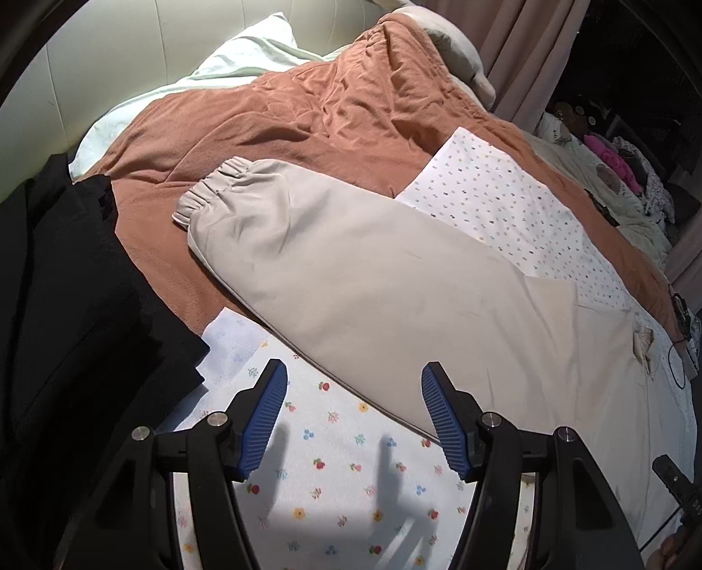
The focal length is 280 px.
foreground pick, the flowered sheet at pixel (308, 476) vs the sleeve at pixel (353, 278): the flowered sheet
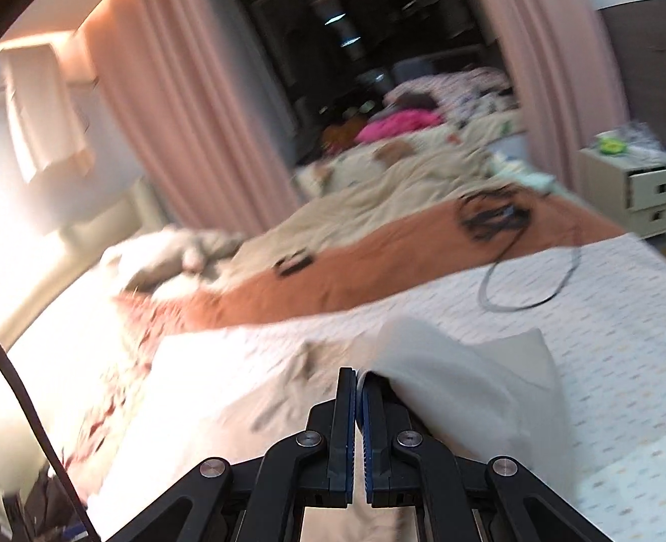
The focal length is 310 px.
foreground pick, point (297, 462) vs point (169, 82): point (297, 462)
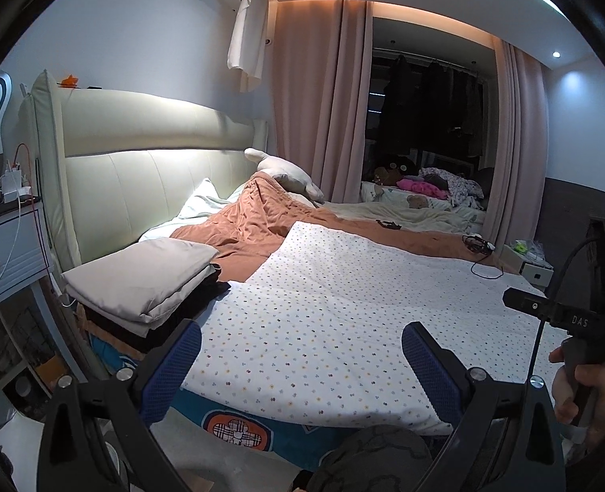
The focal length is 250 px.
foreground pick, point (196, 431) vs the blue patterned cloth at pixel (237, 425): the blue patterned cloth at pixel (237, 425)
